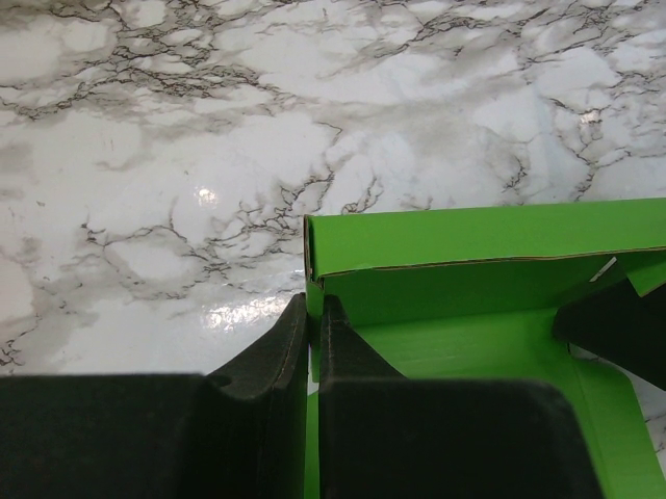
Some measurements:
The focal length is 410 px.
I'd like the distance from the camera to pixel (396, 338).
18.6 cm

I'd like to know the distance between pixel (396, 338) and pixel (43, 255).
20.6 cm

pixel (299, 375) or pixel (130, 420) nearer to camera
pixel (130, 420)

